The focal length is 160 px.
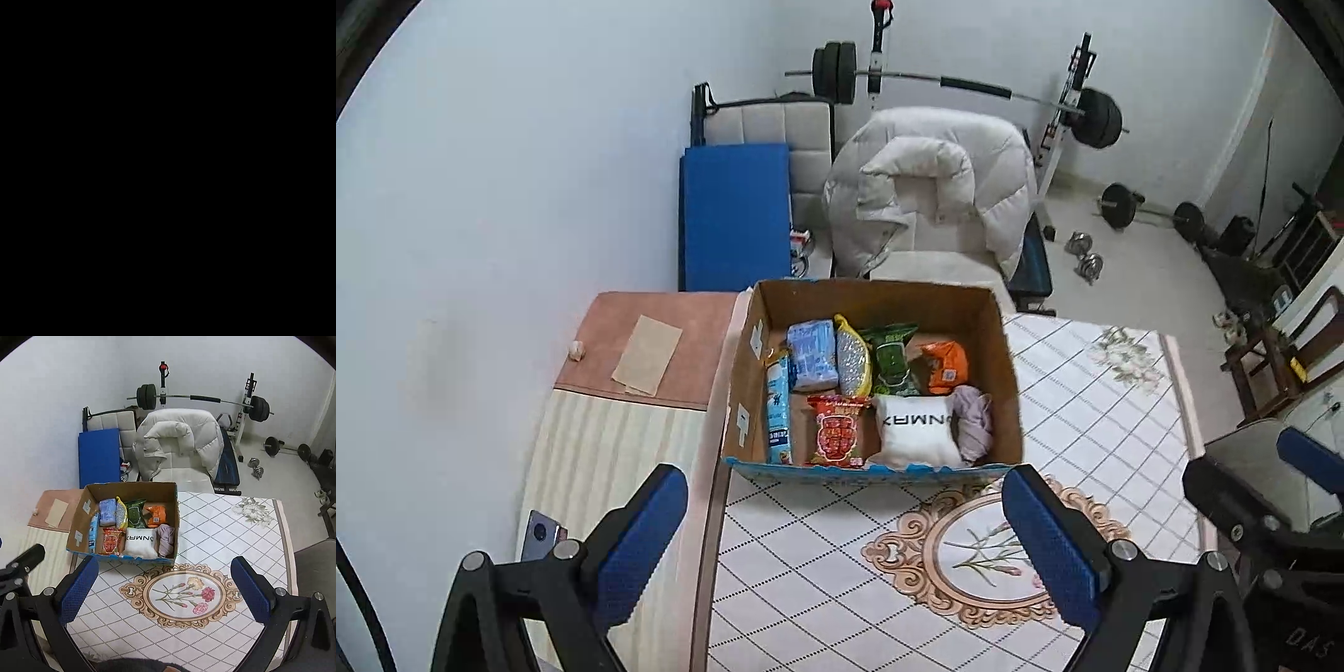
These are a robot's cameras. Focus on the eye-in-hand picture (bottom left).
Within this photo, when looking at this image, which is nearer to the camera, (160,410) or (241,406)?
(160,410)

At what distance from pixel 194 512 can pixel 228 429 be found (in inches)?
72.62

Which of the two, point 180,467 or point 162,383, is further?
point 162,383

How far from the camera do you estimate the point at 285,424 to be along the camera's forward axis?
1689 millimetres

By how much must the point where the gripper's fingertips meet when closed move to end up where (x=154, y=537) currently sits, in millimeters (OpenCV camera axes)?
(-40, 57, 342)

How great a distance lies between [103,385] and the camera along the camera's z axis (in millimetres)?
1034

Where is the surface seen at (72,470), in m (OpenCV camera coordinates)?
(-0.640, -0.232, 0.913)

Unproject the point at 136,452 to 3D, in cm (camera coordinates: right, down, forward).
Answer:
(-20.3, -34.1, 99.8)

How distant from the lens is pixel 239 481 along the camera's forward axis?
5.286 feet

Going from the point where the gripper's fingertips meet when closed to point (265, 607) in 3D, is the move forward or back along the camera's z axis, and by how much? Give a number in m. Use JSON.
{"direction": "back", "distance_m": 0.069}

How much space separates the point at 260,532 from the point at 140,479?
879 millimetres

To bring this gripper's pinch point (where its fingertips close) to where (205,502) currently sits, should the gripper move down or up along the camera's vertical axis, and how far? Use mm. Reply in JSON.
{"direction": "up", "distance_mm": 49}

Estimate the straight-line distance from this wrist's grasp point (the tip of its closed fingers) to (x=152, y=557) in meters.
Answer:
0.333

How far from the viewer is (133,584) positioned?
0.441 metres

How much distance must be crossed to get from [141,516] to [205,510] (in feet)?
0.777

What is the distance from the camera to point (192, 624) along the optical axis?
0.367 m

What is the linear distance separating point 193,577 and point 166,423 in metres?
0.813

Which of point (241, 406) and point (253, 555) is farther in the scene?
point (241, 406)

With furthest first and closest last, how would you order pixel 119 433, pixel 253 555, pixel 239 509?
pixel 119 433
pixel 239 509
pixel 253 555

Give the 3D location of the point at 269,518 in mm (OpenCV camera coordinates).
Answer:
(419, 55, 557)

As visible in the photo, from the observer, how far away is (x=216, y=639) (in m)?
0.330

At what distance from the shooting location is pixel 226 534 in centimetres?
53.1

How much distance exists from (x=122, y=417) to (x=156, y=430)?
0.983 ft

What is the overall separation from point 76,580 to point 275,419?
2622 millimetres

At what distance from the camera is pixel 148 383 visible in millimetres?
1513

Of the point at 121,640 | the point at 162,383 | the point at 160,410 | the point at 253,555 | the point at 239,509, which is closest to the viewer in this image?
the point at 121,640

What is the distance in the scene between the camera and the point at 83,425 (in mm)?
936
